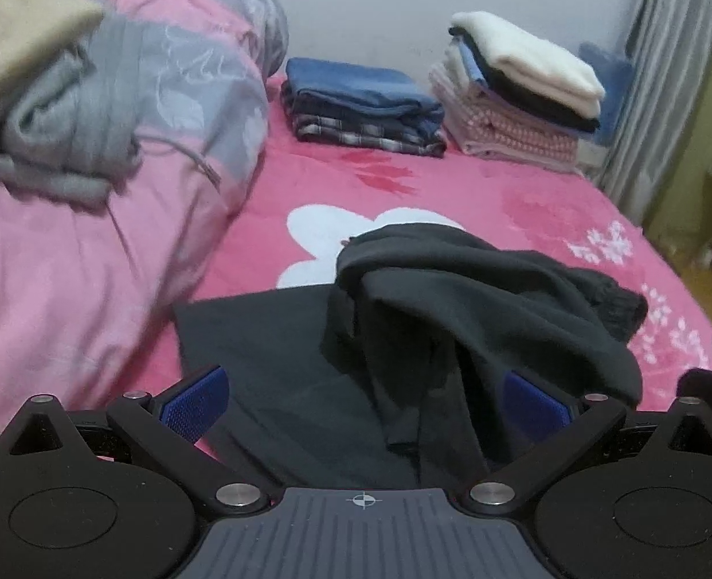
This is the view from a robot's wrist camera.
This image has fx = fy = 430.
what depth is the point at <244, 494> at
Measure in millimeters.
It's 63 millimeters away.
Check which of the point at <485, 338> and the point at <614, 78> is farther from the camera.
The point at <614, 78>.
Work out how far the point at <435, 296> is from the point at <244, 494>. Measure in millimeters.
181 millimeters
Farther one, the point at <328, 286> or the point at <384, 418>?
I'd go with the point at <328, 286>.
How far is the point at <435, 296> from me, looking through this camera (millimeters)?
It's roughly 231 millimeters from the lens.
